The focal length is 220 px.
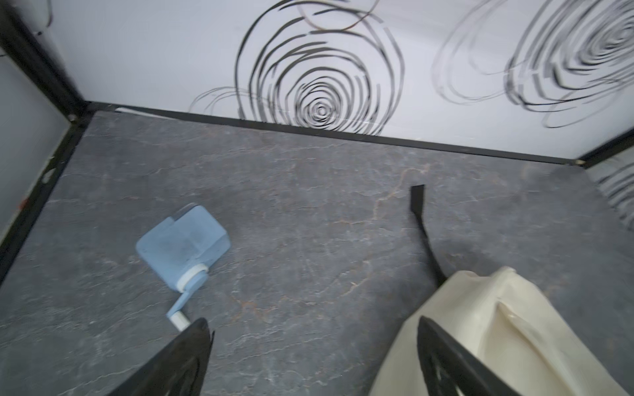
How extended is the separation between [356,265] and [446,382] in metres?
0.262

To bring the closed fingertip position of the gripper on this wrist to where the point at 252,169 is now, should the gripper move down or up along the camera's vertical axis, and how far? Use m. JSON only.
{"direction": "up", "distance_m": 0.099}

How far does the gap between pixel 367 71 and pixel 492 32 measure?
0.198 m

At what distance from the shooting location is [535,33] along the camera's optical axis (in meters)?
0.357

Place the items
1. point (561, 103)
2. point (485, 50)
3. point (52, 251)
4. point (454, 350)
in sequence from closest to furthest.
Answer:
1. point (454, 350)
2. point (52, 251)
3. point (485, 50)
4. point (561, 103)

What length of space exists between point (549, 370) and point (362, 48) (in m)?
0.469

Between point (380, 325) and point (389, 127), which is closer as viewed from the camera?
point (380, 325)

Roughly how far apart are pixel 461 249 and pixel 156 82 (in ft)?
1.961

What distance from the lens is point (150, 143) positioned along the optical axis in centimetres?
35.9

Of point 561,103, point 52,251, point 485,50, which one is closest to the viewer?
point 52,251

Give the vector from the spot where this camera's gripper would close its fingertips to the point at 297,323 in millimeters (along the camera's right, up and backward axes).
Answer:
(-23, -98, -191)

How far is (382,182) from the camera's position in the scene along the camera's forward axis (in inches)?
16.58

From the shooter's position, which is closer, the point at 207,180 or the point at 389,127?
the point at 207,180

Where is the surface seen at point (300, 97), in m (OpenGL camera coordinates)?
(-0.027, 0.185, -0.428)

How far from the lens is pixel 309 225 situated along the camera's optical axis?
0.351 meters

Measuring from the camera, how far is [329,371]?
27.0cm

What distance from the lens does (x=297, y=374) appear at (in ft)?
0.859

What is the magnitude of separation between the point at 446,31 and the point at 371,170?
234mm

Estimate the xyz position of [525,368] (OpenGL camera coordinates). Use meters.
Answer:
(0.239, -0.179, -0.250)

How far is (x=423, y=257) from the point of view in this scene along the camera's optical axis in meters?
0.367

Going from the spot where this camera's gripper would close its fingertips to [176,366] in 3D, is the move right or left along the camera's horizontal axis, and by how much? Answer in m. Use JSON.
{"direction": "left", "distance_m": 0.045}

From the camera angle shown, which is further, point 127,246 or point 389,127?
point 389,127

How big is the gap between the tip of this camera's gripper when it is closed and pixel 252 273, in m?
0.228

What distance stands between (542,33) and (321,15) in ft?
1.178

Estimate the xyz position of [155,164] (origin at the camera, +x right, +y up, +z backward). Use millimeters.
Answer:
(-248, 52, -344)

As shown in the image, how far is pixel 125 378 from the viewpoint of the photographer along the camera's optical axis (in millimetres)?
229

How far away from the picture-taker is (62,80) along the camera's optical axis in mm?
348
